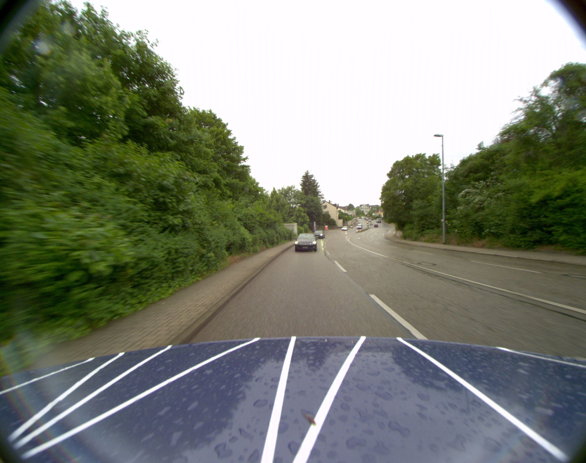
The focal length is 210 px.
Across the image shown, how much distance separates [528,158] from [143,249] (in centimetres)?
2034

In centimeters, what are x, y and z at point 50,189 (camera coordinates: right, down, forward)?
(-464, -85, 391)

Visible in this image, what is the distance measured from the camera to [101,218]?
4.26 meters

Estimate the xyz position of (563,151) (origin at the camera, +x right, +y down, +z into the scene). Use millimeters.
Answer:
(15494, -4719, 11833)

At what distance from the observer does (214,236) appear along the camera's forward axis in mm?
8278

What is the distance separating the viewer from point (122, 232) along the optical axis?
4.55 m

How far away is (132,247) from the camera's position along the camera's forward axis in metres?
3.79

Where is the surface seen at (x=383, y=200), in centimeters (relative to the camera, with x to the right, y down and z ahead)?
(1423, -538, 3294)

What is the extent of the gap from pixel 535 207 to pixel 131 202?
18570 millimetres

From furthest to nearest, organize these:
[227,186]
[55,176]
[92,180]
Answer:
[227,186] > [92,180] > [55,176]

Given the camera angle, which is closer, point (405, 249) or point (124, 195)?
point (124, 195)

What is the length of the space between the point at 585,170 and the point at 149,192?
68.9 feet

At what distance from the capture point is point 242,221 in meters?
14.9

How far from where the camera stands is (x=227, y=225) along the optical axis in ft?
37.7

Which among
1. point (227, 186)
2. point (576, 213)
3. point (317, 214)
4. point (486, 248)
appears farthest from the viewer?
point (317, 214)

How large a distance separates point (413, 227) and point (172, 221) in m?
31.3

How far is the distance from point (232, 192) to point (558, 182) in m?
23.7

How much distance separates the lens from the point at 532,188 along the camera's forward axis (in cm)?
1142

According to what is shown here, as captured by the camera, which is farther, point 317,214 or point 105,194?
point 317,214

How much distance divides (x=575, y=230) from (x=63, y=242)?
18388 mm

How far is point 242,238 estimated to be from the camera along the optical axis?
12.2 meters

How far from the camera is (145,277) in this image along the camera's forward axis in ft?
15.0

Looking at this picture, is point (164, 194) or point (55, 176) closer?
point (55, 176)
